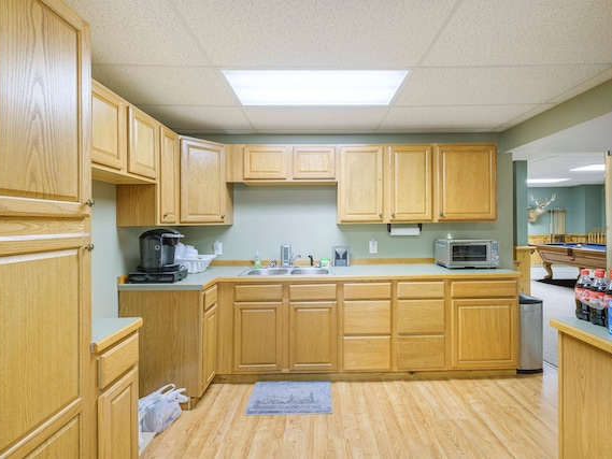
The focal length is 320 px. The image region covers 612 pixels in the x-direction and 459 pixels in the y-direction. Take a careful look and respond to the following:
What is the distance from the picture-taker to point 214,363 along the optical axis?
9.08ft

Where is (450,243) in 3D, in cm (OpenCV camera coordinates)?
(143, 14, 305)

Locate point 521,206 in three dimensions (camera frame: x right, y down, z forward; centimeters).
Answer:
(285, -30, 405)

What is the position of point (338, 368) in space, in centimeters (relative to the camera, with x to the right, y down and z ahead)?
(29, 124, 281)

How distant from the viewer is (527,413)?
7.45 feet

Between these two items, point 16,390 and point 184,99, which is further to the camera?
point 184,99

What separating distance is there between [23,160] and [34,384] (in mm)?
695

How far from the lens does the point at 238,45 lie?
1.74 metres

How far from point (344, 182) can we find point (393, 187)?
48cm

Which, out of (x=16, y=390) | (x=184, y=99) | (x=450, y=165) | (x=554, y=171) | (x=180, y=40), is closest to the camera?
(x=16, y=390)

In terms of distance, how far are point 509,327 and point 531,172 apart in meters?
4.92

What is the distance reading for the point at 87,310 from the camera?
1.28m

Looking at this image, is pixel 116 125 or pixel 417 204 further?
pixel 417 204

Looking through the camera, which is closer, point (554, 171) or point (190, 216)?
point (190, 216)

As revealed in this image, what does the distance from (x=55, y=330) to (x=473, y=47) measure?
2.32 meters

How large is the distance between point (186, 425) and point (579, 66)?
11.6ft

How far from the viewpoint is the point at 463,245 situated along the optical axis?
307cm

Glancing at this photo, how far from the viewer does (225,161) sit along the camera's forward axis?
311 centimetres

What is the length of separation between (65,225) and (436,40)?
192cm

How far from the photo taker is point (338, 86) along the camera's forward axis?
7.62 feet

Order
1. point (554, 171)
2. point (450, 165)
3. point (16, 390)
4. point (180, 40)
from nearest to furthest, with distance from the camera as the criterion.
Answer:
1. point (16, 390)
2. point (180, 40)
3. point (450, 165)
4. point (554, 171)

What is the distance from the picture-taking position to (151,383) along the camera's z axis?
8.09ft

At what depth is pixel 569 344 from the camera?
4.60ft
